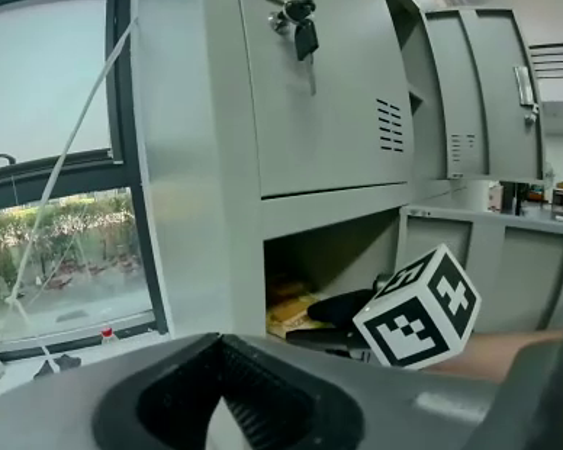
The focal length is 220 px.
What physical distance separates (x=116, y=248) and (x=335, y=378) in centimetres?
87.1

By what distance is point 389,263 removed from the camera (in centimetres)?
35.3

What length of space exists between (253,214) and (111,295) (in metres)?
0.886

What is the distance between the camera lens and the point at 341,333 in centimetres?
22.4

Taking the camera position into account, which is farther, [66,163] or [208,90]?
[66,163]

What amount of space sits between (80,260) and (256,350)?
0.877m

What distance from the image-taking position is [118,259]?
2.215 ft

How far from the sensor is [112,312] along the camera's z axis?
68.3 cm

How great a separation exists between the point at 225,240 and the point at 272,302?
0.980 feet

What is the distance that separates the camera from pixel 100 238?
62.1 centimetres

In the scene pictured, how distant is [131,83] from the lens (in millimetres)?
550

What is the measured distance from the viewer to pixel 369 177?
0.239m

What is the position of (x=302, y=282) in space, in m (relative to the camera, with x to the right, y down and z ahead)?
(0.049, 0.126, 0.489)

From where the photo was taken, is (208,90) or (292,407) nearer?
(292,407)

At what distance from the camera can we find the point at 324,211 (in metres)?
0.196

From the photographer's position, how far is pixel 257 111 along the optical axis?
5.51 inches

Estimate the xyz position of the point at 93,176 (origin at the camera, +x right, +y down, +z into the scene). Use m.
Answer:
(-0.614, -0.172, 0.545)

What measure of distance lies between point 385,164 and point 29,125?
0.982 m

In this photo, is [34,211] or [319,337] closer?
[319,337]

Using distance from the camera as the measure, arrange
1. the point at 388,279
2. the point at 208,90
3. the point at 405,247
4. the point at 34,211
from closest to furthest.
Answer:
the point at 208,90 → the point at 388,279 → the point at 405,247 → the point at 34,211

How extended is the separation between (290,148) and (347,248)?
0.294m

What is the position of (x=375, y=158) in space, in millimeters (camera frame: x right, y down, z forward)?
(106, -72, 244)

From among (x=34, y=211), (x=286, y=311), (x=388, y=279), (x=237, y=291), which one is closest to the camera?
(x=237, y=291)
